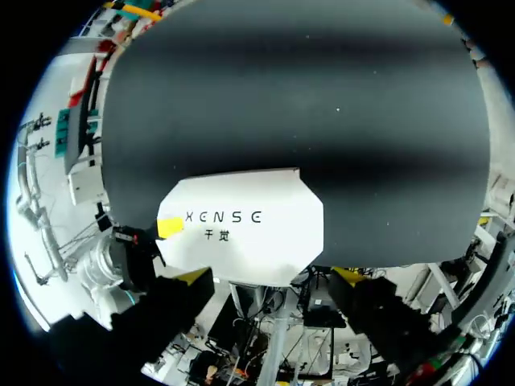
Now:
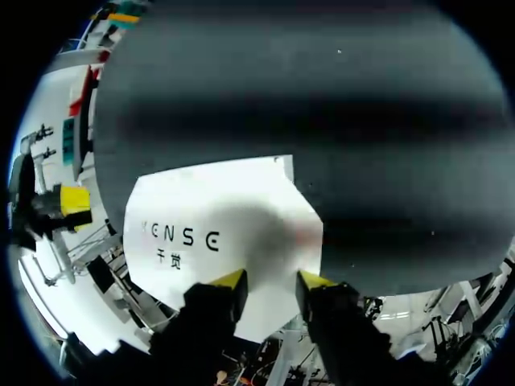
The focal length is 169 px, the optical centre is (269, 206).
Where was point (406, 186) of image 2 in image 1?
[369, 194]
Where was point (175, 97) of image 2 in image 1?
[212, 118]
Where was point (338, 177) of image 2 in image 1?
[327, 188]
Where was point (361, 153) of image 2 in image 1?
[342, 175]
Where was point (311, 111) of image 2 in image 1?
[315, 148]
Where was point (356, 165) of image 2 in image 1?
[338, 182]
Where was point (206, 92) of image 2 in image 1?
[243, 121]
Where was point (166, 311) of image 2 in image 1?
hidden
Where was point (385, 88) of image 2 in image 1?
[363, 135]
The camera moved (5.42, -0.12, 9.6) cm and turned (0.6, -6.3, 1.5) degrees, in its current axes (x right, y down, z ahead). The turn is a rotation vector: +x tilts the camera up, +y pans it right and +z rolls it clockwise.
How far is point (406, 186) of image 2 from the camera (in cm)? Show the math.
Match in image 1: (369, 194)
Lens distortion: too large to triangulate
Depth ~ 12.0 cm
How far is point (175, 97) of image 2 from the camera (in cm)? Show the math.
Match in image 1: (212, 118)
Lens distortion: too large to triangulate
Depth ~ 16.5 cm
